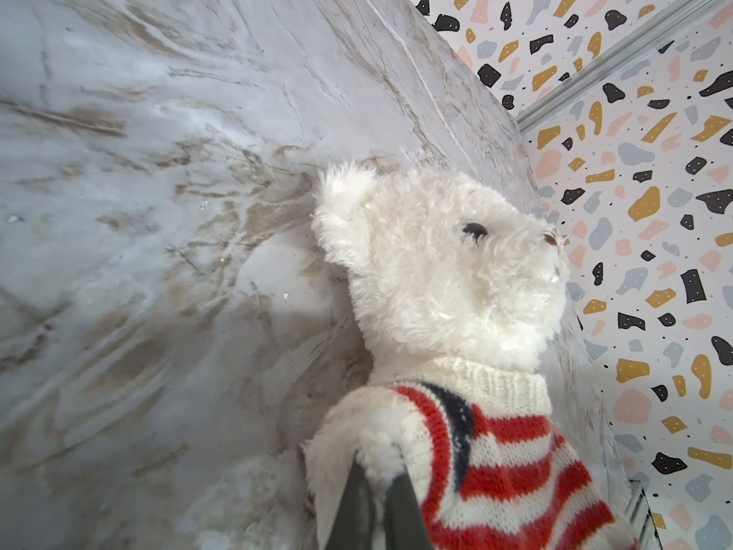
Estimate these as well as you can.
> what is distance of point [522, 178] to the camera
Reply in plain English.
0.591 meters or so.
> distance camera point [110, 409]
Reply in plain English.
Approximately 0.113 meters.
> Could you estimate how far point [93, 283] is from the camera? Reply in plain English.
I'd estimate 0.122 meters.
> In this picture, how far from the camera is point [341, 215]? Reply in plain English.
About 0.158 meters from the camera.
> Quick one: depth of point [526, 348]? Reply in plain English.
0.140 meters from the camera.
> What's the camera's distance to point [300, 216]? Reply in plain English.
0.199 meters.
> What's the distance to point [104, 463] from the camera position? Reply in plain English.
Close to 0.107 meters.
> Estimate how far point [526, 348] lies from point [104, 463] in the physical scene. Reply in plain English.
Estimated: 0.171 meters.
